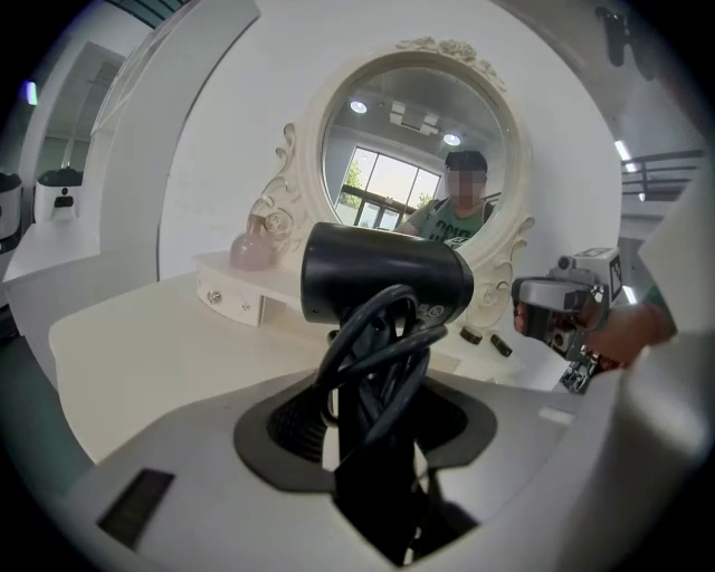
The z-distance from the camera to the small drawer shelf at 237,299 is 10 inches.
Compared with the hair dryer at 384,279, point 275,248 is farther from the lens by 10 inches.
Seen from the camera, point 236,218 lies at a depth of 14 inches.
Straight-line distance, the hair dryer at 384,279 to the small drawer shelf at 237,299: 11 inches.
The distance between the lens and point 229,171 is 13 inches.
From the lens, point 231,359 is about 8 inches away.
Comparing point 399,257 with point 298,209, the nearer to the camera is point 399,257.
